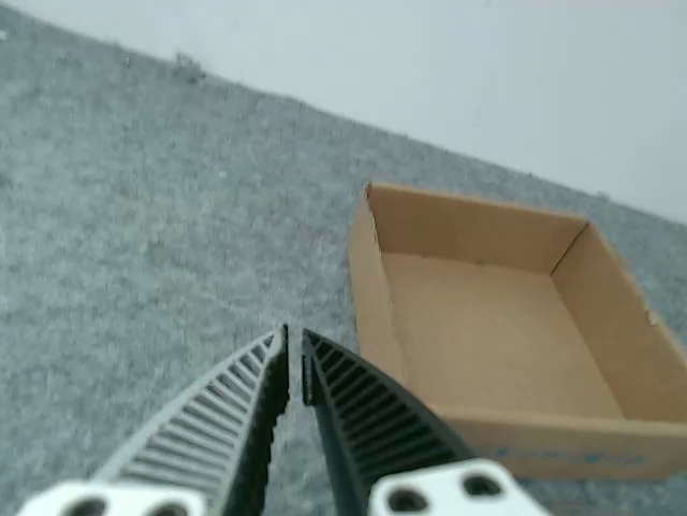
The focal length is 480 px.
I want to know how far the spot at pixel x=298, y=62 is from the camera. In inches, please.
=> 19.9
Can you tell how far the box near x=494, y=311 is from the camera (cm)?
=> 37.1
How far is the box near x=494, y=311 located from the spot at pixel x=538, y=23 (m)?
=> 0.265
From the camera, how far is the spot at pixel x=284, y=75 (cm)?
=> 51.5
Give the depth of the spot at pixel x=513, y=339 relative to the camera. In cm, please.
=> 35.5
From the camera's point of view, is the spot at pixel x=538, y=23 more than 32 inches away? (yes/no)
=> no
